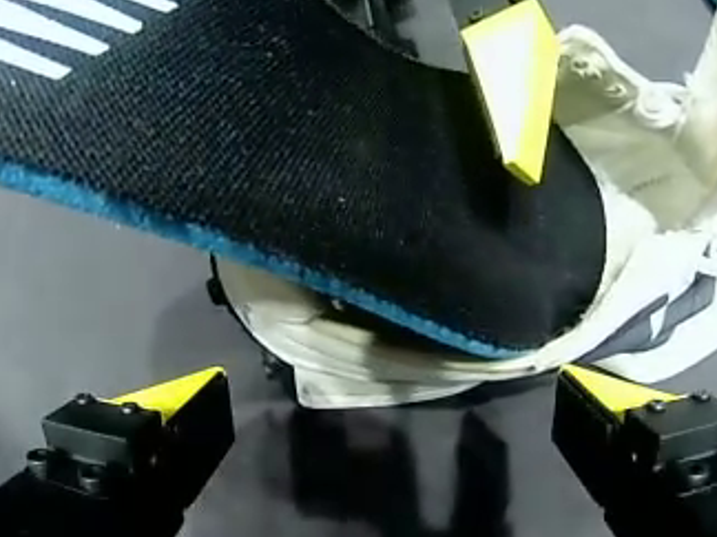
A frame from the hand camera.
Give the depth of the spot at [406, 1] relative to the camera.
11.3 in.
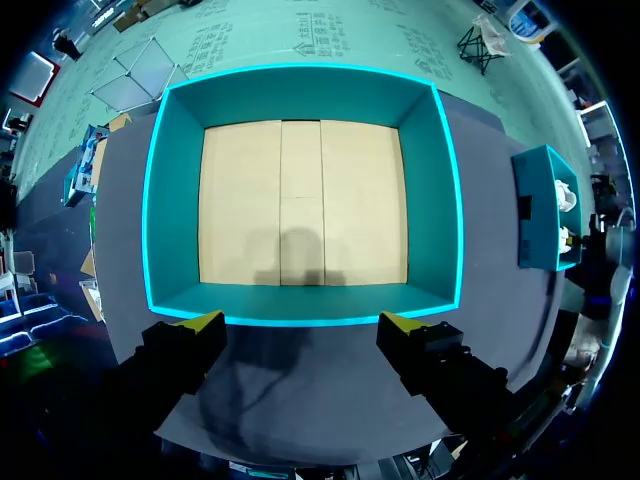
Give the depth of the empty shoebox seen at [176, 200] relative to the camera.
9.7 in.
